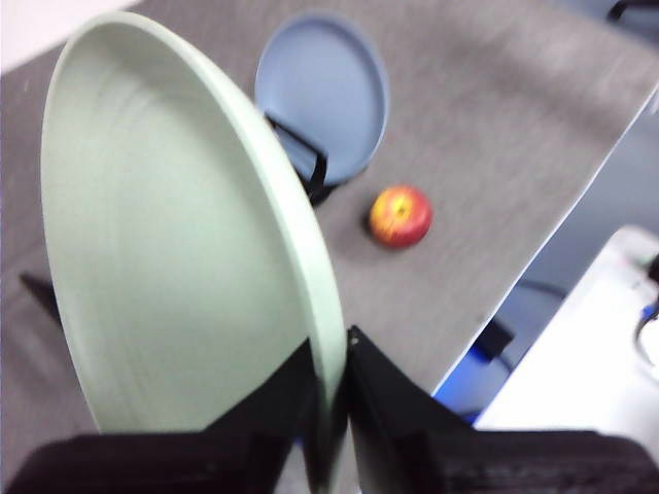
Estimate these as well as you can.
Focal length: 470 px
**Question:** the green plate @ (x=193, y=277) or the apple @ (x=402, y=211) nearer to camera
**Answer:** green plate

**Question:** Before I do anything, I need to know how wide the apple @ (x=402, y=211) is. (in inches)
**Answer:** 2.7

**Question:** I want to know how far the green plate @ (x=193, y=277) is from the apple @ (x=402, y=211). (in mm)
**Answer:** 366

